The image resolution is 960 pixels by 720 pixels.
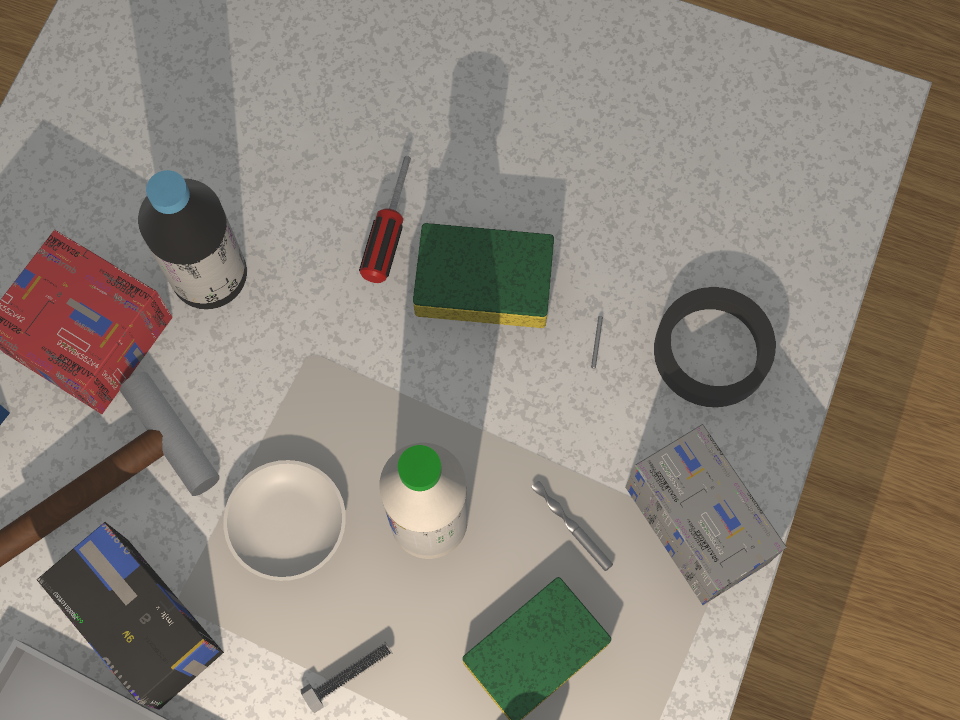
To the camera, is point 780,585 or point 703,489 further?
point 780,585

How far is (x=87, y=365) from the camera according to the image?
1135 millimetres

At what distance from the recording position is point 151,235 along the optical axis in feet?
3.60

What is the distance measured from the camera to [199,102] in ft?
4.20

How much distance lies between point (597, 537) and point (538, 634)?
0.328 ft

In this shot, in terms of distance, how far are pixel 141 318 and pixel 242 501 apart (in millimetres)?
170

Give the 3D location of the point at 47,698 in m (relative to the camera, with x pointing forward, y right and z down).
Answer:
(1.116, -0.339, 0.266)

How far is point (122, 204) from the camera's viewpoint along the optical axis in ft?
4.10

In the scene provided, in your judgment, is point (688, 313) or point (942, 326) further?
point (942, 326)

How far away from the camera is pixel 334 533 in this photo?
3.762 feet

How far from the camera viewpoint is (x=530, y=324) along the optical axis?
120.5 centimetres

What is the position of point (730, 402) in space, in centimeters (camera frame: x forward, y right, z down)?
(118.2, 20.8, 3.5)

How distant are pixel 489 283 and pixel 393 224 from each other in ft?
0.33

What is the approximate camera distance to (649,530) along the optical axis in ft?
3.80

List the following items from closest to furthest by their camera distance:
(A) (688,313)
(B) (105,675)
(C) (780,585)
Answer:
(B) (105,675), (A) (688,313), (C) (780,585)

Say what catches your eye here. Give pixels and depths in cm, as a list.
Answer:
- bottle (192, 240): 109.7 cm
- bolt (342, 678): 111.0 cm

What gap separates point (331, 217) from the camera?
1.25 meters

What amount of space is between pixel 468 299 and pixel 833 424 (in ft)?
2.95
